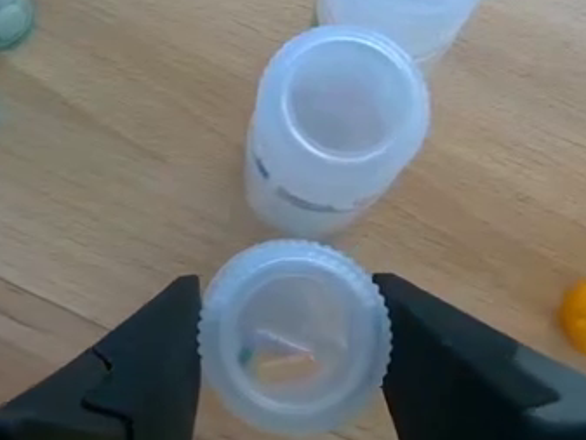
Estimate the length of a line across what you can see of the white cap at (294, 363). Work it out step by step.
Real size ~ 3.2 cm
Edges: (294, 240), (294, 433)
Size in pixels = 433 - 240 = 193 px
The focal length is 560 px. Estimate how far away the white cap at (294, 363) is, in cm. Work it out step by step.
Depth = focal length * real size / size in pixels = 560 * 3.2 / 193 = 9.3 cm
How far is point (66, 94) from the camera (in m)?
0.164
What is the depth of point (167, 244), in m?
0.156
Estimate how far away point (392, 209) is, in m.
0.159
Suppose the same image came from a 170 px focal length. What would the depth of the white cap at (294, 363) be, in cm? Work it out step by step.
Depth = focal length * real size / size in pixels = 170 * 3.2 / 193 = 2.8 cm
